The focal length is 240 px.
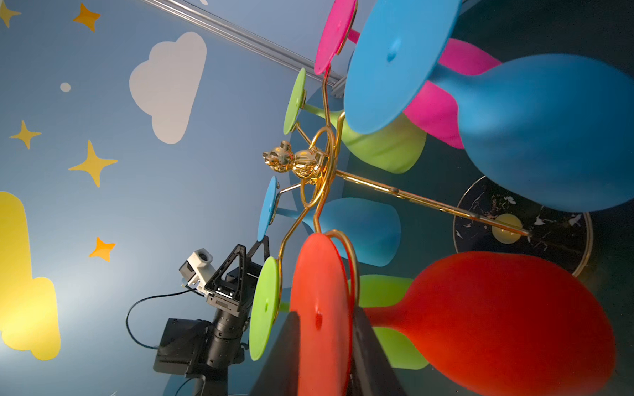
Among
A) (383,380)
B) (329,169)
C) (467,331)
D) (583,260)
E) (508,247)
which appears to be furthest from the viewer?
(508,247)

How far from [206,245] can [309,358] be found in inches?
28.33

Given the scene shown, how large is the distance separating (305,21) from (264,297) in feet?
2.13

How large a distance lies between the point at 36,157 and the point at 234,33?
1.902ft

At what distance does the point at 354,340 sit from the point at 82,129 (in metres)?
0.84

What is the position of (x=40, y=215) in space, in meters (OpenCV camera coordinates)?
(-0.674, 0.040, 0.602)

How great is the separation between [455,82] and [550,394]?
17.7 centimetres

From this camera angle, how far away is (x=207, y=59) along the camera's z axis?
0.70 meters

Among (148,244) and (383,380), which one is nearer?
(383,380)

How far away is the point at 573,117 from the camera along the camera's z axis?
0.369 feet

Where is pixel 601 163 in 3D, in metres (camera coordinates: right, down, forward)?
(0.146, -0.016, 0.120)

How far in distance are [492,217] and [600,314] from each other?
0.644 ft

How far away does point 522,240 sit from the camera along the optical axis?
0.29 m

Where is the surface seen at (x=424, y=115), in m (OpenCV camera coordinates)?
(0.101, -0.073, 0.221)

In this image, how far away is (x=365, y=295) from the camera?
234 millimetres

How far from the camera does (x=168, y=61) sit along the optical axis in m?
0.67

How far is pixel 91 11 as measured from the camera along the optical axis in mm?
603

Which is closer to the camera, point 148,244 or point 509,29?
point 509,29

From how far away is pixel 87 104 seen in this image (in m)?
0.62

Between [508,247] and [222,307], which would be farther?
[222,307]

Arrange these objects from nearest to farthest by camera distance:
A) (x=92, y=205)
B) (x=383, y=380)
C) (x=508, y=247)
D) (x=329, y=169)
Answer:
(x=383, y=380) < (x=329, y=169) < (x=508, y=247) < (x=92, y=205)

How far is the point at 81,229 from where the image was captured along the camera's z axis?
63.2cm

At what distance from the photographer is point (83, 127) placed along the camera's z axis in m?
0.62
